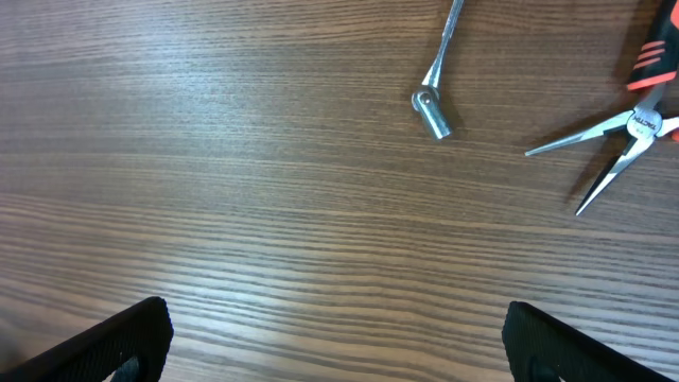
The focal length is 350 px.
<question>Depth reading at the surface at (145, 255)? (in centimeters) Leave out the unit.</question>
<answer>30.4</answer>
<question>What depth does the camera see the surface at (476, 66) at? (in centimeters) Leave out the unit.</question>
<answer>21.6</answer>
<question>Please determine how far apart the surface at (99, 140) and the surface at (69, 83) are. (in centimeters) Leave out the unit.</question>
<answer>5.6</answer>
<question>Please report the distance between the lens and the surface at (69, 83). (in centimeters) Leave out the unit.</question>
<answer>29.6</answer>
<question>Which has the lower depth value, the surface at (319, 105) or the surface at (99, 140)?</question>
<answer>surface at (319, 105)</answer>
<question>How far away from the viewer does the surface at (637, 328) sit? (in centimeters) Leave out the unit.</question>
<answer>21.5</answer>
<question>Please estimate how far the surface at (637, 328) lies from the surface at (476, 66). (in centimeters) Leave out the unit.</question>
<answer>19.3</answer>
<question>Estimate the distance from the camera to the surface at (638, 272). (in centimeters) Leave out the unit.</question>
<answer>21.0</answer>
